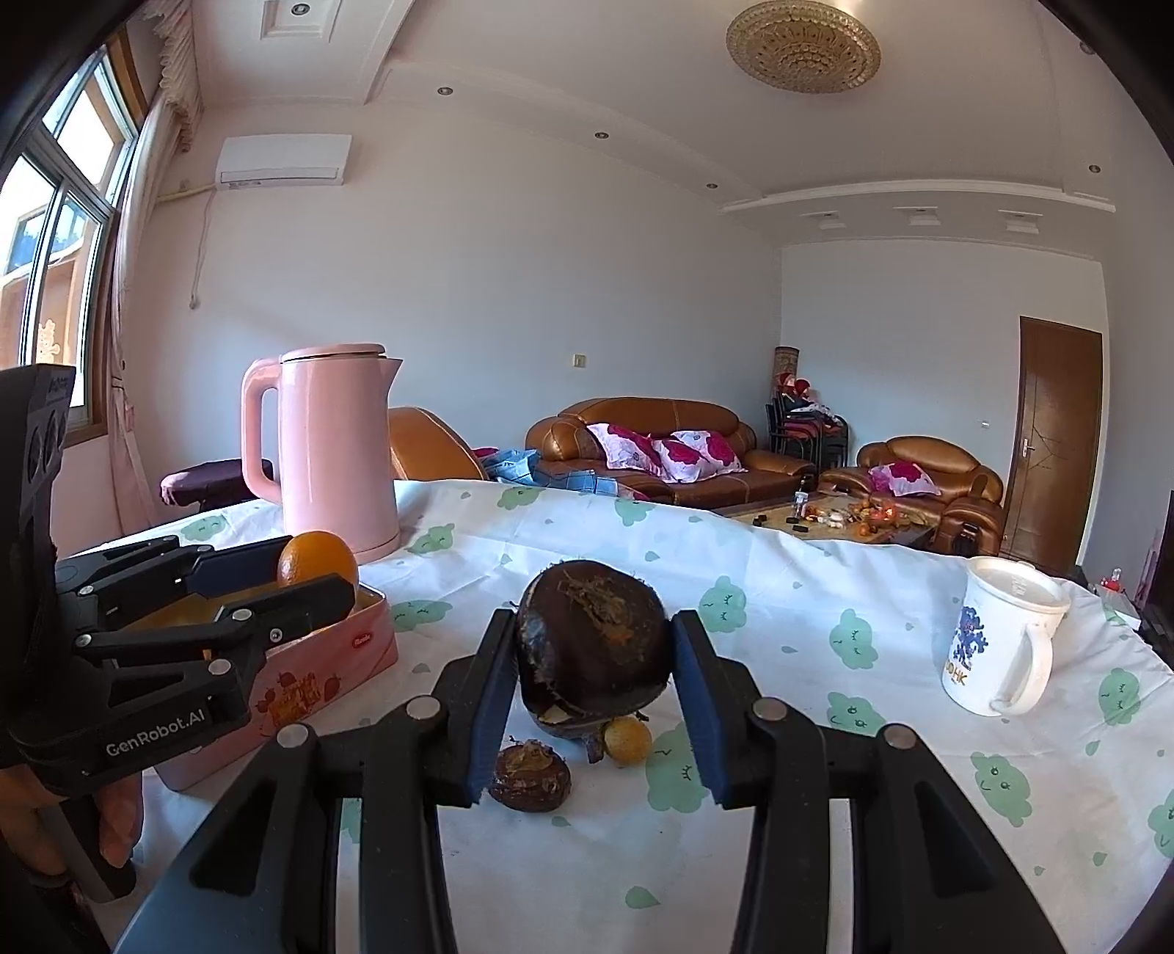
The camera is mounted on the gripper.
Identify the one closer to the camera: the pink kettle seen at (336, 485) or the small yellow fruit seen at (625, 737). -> the small yellow fruit
